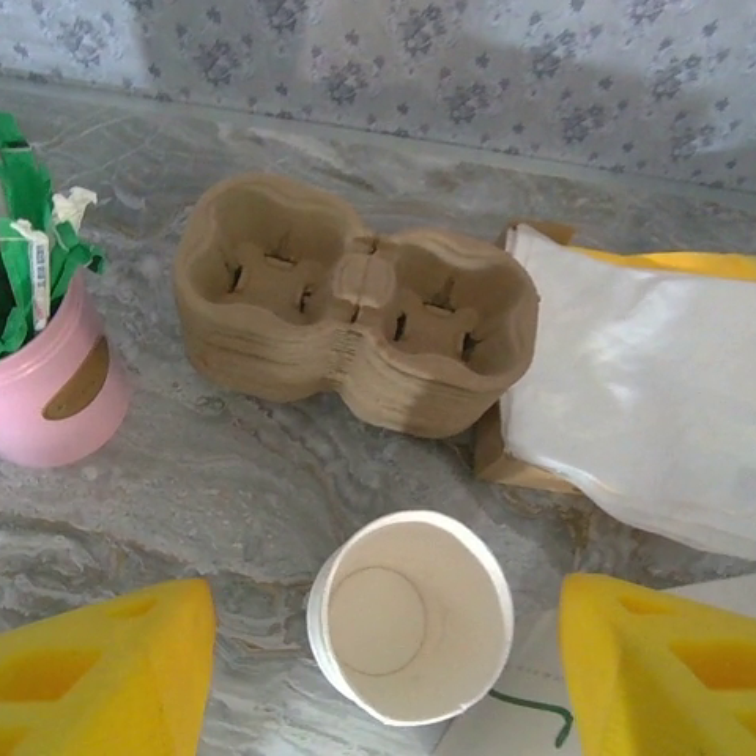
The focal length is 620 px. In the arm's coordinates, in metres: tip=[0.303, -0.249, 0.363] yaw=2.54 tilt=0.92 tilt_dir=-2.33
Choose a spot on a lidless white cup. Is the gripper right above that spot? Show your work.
Lidless white cup: at (410, 607)
Spot straight below the gripper: (275, 666)
Gap right in the image: about 0.075 m
Gap up in the image: about 0.032 m
Image right, in the arm's axes = (cos(yaw), sin(yaw)) = (cos(2.54), sin(2.54)) = (-0.824, 0.566)
Image up, in the arm's axes = (-sin(yaw), cos(yaw)) = (-0.566, -0.824)
Move = gap right * image right + gap up * image up = 0.075 * (-0.824, 0.566) + 0.032 * (-0.566, -0.824) = (-0.080, 0.016) m
Target = tip + move = (0.303, -0.249) + (-0.080, 0.016) = (0.223, -0.233) m
Distance to move = sqrt((-0.080)^2 + 0.016^2) = 0.082 m
Lined up (within 0.02 m)? 0.082 >= 0.02, so no
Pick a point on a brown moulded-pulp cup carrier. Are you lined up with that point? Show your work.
Brown moulded-pulp cup carrier: at (301, 303)
Spot straight below the gripper: (275, 666)
Gap right in the image: about -0.004 m
Gap up in the image: about 0.207 m
Image right, in the arm's axes = (cos(yaw), sin(yaw)) = (cos(2.54), sin(2.54)) = (-0.824, 0.566)
Image up, in the arm's axes = (-sin(yaw), cos(yaw)) = (-0.566, -0.824)
Move = gap right * image right + gap up * image up = -0.004 * (-0.824, 0.566) + 0.207 * (-0.566, -0.824) = (-0.114, -0.173) m
Target = tip + move = (0.303, -0.249) + (-0.114, -0.173) = (0.189, -0.422) m
Distance to move = sqrt((-0.114)^2 + (-0.173)^2) = 0.207 m
Lined up (within 0.02 m)? 0.207 >= 0.02, so no
